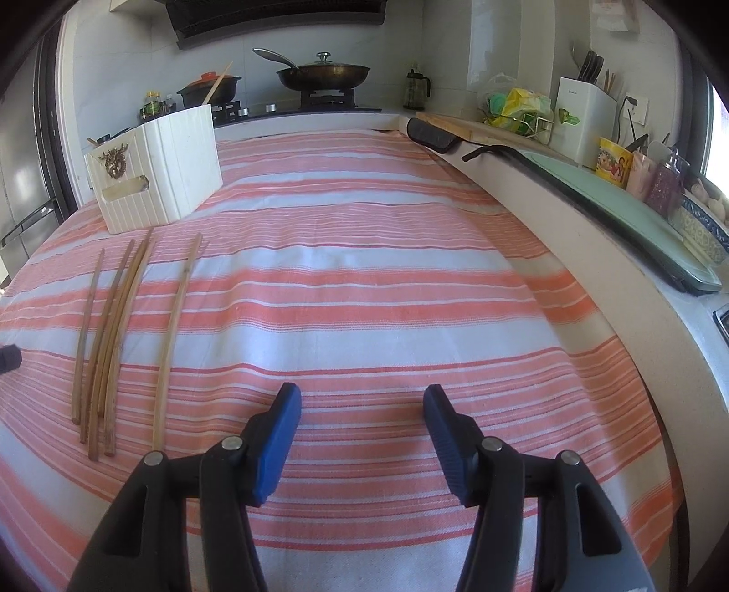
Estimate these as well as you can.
Which is farther away in this picture, point 193,303 or the box at 157,175? Return JSON.
Answer:
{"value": "box at 157,175"}
Please tell me the depth of point 449,223 as seen from the camera. I need it in cm. Return JSON.
Answer:
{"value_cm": 23.9}
distance from camera to point 252,487? I need it in cm. Return JSON.
Answer:
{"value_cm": 6.1}
In this image, which is closer: point 416,400 or point 410,222? Return JSON.
Answer:
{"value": "point 416,400"}
